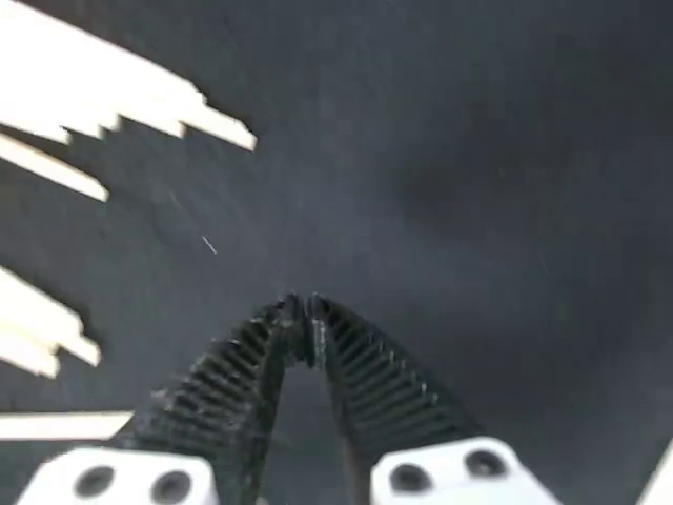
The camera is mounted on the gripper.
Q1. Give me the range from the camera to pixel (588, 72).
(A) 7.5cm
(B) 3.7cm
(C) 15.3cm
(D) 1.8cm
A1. (C) 15.3cm

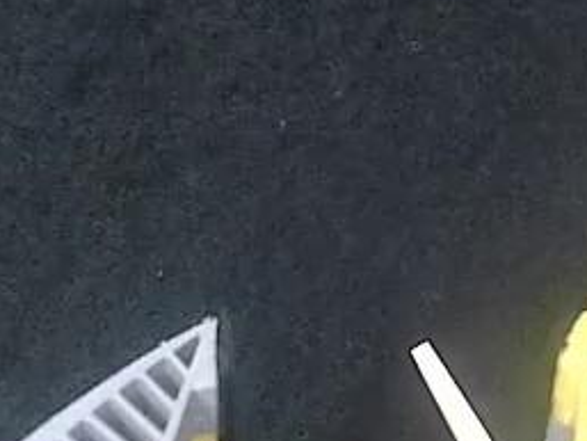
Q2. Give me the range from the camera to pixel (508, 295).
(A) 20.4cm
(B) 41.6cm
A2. (A) 20.4cm

